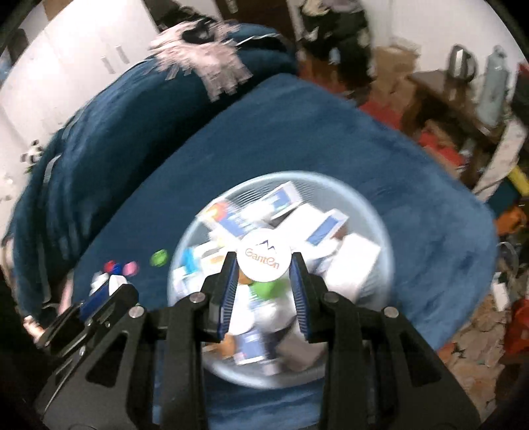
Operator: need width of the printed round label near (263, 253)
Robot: 3 cm
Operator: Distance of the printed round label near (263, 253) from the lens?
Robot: 12 cm
